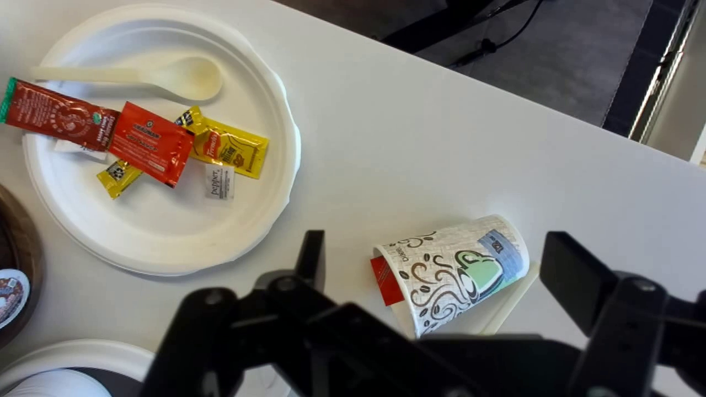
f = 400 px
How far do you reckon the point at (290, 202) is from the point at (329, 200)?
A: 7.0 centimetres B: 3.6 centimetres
B
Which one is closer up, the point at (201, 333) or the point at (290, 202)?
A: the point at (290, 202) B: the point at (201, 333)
B
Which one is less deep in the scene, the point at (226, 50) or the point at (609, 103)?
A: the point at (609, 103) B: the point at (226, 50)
B
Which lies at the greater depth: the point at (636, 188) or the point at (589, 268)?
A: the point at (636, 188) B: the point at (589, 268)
A
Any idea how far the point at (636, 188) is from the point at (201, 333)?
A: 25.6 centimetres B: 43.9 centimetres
B
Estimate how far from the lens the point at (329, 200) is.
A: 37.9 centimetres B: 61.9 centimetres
A
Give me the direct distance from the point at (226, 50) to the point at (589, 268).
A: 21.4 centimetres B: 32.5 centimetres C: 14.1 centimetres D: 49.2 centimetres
B
